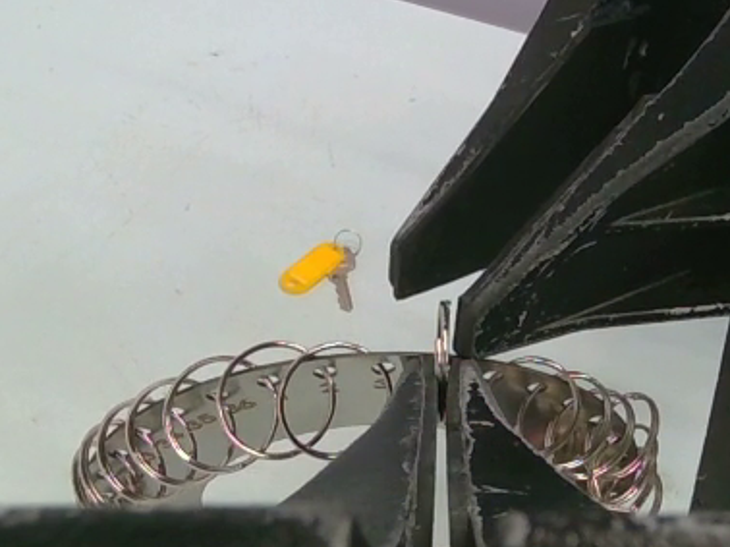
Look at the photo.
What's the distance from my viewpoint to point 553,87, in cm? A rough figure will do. 15
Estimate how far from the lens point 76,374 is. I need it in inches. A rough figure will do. 17
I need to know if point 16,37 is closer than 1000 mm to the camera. Yes
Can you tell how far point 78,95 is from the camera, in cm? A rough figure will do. 63
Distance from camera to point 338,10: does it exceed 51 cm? Yes
